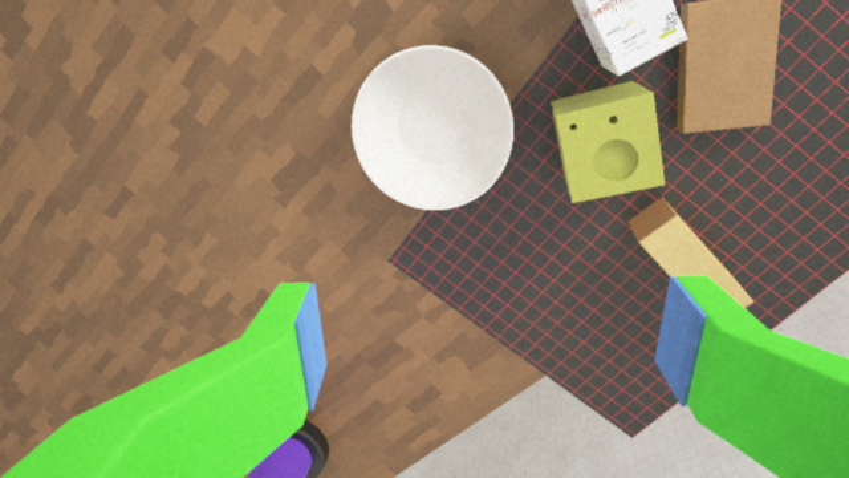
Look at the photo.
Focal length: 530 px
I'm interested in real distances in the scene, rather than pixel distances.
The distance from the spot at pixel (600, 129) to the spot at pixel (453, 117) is 13.6 centimetres.
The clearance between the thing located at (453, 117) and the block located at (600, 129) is 3.2 centimetres.
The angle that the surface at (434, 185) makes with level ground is 41°.
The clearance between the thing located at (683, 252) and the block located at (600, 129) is 3.8 centimetres.
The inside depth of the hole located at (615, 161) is 0.5 centimetres.
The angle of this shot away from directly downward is 24°.
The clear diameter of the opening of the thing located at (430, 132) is 13.2 centimetres.
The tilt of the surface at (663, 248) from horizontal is 0°.
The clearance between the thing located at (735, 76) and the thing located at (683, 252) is 5.9 centimetres.
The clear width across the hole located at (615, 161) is 3.2 centimetres.
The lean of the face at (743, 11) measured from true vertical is 90°.
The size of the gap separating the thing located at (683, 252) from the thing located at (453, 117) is 12.7 centimetres.
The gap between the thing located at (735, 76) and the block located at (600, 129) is 2.9 centimetres.
